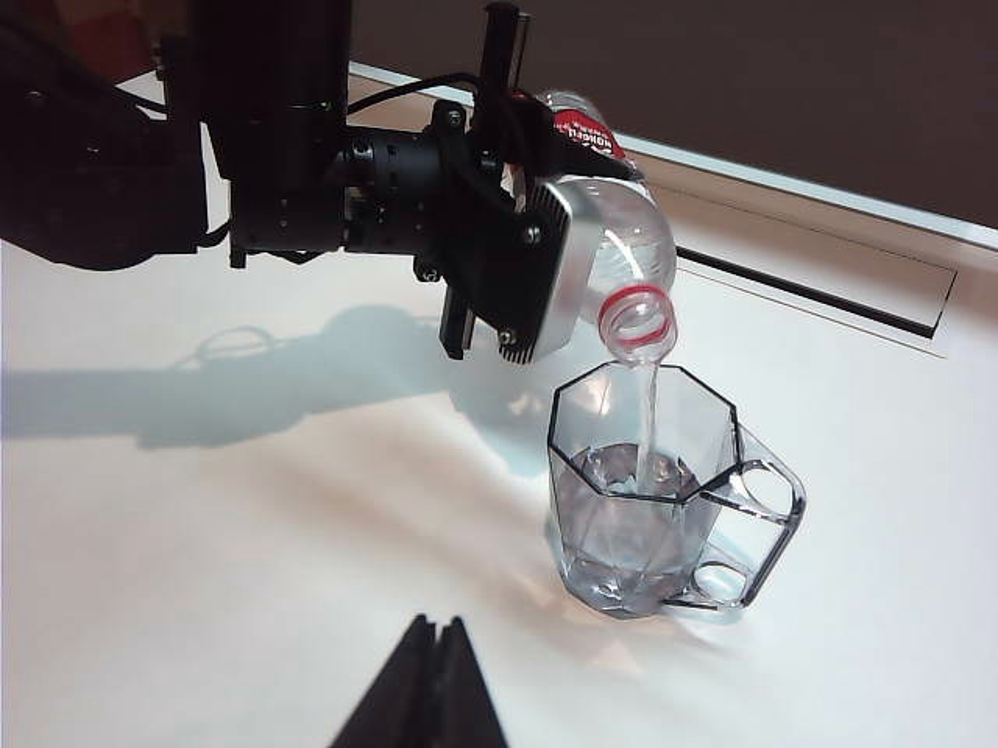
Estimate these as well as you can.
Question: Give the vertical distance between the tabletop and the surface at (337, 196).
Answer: 0.164 m

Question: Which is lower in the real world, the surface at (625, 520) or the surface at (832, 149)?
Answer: The surface at (832, 149)

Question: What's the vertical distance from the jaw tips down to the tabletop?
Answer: 0.229 m

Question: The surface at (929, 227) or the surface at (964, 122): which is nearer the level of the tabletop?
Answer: The surface at (929, 227)

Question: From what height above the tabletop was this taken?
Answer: 0.322 m

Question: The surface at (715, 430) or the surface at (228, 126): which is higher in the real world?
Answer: The surface at (228, 126)

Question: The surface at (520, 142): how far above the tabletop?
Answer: 0.177 m

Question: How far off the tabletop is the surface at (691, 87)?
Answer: 0.075 m

